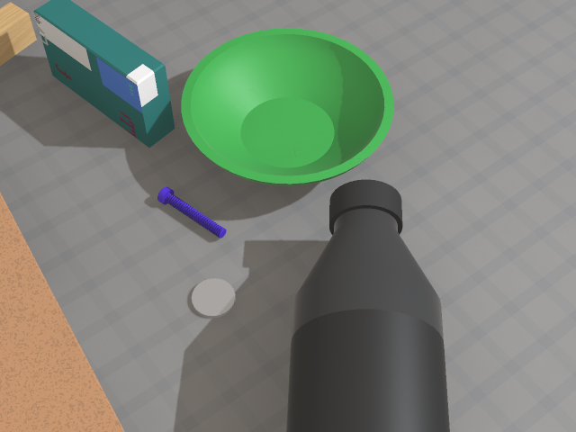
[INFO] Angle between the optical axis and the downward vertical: 36°
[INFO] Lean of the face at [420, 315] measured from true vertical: 52°
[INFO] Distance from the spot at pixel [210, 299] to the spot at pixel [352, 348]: 0.092 m
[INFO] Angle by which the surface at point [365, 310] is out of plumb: 86°
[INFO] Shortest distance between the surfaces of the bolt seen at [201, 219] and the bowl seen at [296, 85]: 0.022 m
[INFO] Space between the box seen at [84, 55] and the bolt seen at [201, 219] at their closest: 0.030 m
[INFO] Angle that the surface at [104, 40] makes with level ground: 0°
